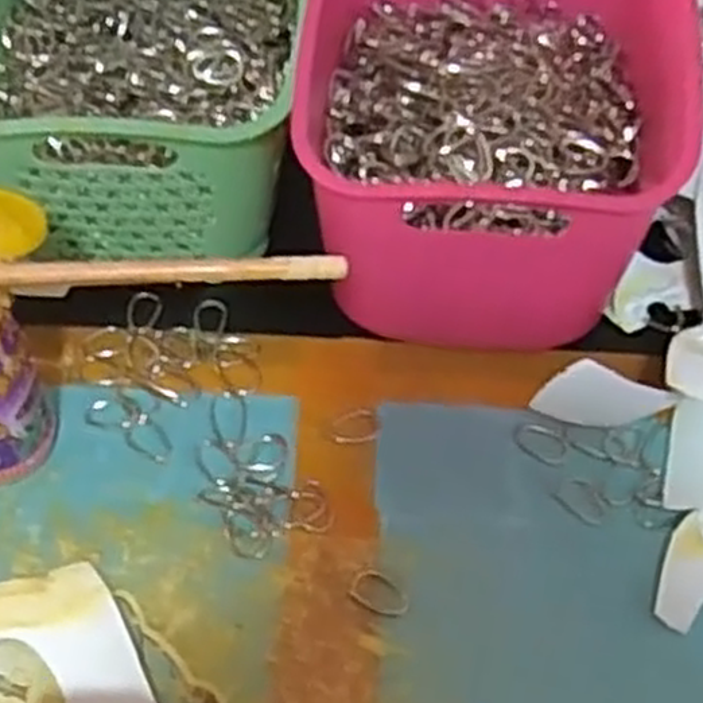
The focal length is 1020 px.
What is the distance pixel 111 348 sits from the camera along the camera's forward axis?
568 millimetres

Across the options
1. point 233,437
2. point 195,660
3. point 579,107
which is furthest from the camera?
point 579,107

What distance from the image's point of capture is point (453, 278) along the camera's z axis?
1.802 ft

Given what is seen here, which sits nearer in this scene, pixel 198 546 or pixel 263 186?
pixel 198 546

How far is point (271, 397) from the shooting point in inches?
21.76

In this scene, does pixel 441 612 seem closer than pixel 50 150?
Yes

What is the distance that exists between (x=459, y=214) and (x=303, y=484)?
0.16 m

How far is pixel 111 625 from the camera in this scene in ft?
1.51

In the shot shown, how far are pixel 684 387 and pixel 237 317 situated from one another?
0.833 ft

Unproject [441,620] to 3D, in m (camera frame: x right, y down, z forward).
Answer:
(0.042, 0.127, 0.473)

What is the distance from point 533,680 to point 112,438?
246mm

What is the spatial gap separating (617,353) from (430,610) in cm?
19.6

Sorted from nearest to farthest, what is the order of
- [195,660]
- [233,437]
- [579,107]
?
1. [195,660]
2. [233,437]
3. [579,107]

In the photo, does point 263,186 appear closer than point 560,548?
No

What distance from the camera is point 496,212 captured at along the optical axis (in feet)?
1.85

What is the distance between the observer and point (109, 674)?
0.45 metres

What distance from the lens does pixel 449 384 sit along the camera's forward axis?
561 mm

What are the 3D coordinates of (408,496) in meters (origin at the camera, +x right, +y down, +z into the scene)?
(0.028, 0.074, 0.513)

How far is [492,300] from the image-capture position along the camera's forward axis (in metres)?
0.56

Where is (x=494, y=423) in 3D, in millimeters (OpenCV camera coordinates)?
(74, 39, 542)

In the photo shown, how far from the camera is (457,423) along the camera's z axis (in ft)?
1.77

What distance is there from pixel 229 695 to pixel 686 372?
0.842 feet

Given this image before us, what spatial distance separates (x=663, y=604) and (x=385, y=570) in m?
0.13
